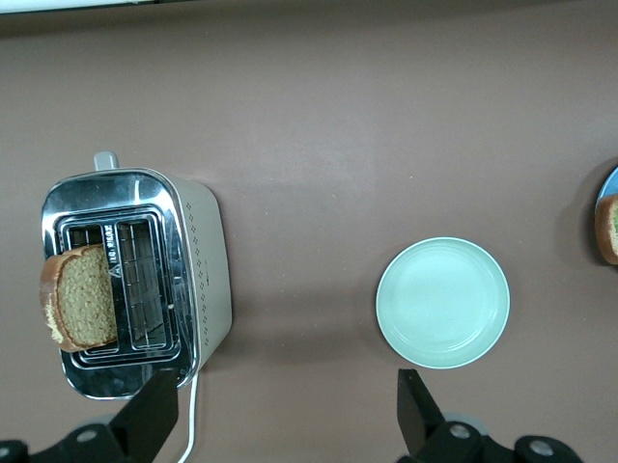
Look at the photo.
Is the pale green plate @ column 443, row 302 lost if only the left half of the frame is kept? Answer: yes
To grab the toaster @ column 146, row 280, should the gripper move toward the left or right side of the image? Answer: left
